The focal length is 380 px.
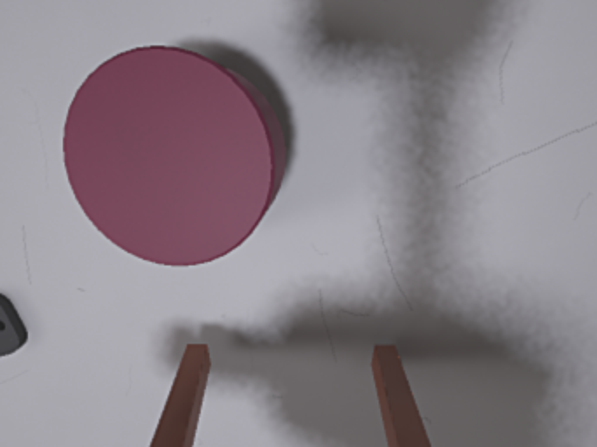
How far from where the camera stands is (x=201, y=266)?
109mm

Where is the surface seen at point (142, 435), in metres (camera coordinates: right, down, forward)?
(-0.054, 0.073, 0.127)

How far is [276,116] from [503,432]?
117 mm

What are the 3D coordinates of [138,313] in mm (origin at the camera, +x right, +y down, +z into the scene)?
(-49, 28, 115)

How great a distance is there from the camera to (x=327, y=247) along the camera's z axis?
105mm

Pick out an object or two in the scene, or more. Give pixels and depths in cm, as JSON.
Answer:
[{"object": "cylinder", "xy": [171, 154], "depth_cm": 7.9}]

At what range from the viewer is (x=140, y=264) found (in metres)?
0.110

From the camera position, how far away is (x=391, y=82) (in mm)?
93

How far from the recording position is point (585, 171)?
0.095 metres

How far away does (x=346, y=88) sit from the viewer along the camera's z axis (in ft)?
0.308

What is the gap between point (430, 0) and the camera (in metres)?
0.088

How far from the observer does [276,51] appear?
0.093 m
